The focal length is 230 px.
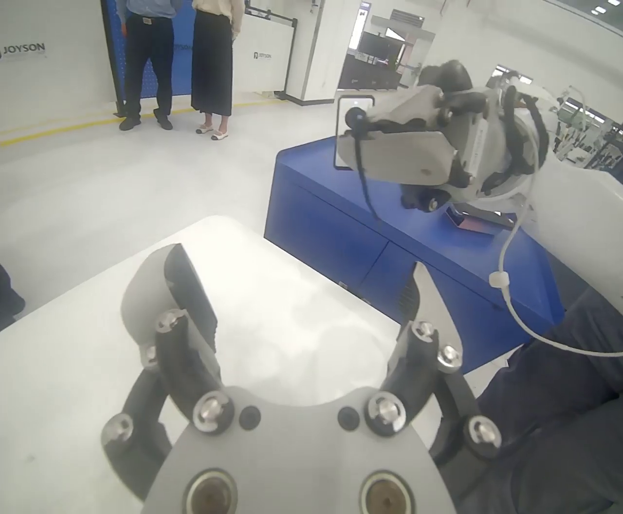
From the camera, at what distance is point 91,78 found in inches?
78.82

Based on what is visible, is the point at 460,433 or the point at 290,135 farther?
the point at 290,135

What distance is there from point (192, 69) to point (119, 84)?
0.820 metres

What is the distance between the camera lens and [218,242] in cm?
50.7

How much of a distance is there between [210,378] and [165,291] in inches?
1.47

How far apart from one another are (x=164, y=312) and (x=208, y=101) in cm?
276.2

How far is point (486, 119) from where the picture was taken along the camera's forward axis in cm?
14.0

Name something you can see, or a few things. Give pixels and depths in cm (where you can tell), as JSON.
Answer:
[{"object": "blue cabinet", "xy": [341, 232], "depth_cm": 52.4}, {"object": "zip tie", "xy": [363, 182]}]

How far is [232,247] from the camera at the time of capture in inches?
19.85

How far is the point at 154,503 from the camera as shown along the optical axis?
4.3 cm

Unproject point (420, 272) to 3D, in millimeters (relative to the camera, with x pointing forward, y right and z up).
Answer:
(113, 58, -8)

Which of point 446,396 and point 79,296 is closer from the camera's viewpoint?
point 446,396

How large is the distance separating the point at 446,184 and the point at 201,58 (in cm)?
270.6

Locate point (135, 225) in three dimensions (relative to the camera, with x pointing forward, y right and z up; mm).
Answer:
(1381, -1015, 191)

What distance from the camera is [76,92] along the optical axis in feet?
6.481

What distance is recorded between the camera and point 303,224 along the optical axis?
565 millimetres

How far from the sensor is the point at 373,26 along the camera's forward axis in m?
4.599

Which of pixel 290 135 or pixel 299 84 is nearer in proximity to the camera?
pixel 290 135
